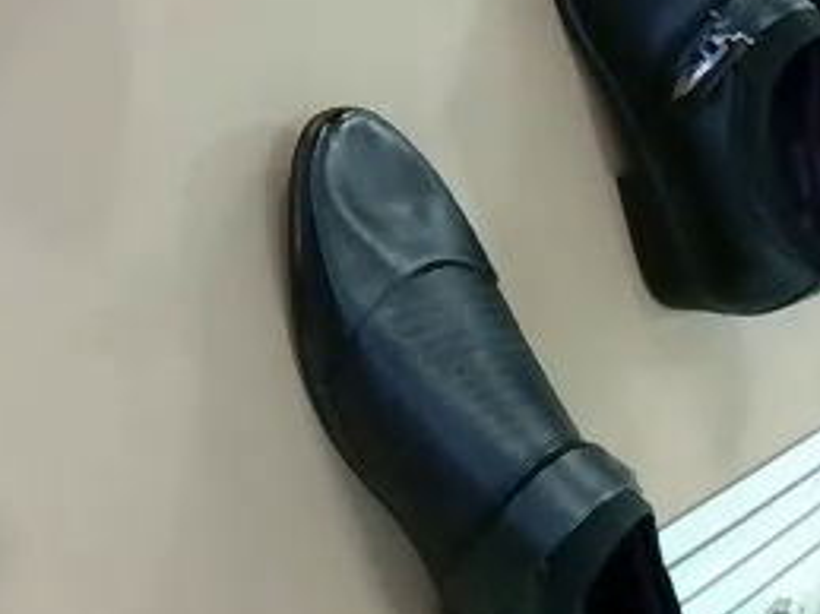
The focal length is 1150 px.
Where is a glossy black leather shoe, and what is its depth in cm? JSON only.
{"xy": [533, 530], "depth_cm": 36.9}
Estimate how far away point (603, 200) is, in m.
0.509
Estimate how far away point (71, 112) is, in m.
0.352
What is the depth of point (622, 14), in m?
0.471
